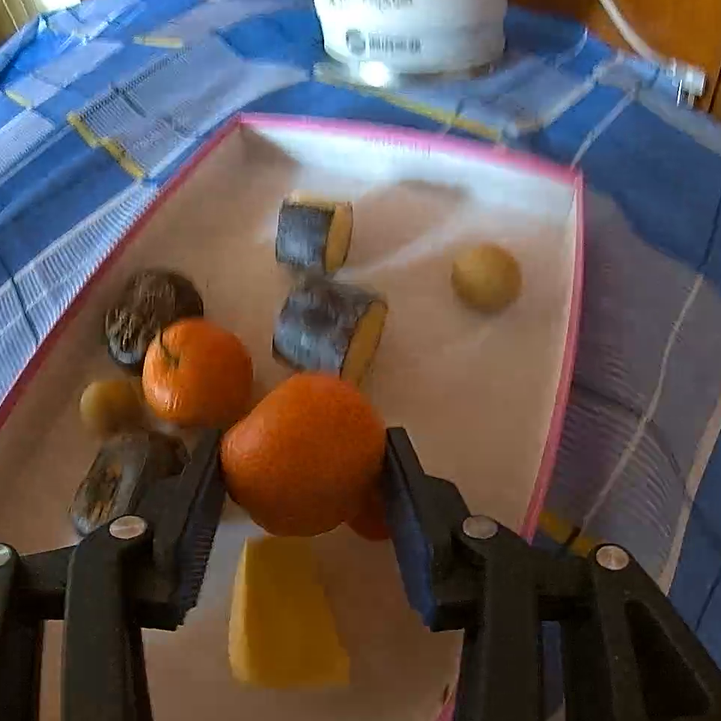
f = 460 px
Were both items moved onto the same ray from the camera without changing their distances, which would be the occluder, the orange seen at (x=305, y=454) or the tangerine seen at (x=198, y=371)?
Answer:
the orange
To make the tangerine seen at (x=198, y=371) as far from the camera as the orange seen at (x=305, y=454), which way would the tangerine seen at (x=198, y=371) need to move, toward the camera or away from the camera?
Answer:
toward the camera
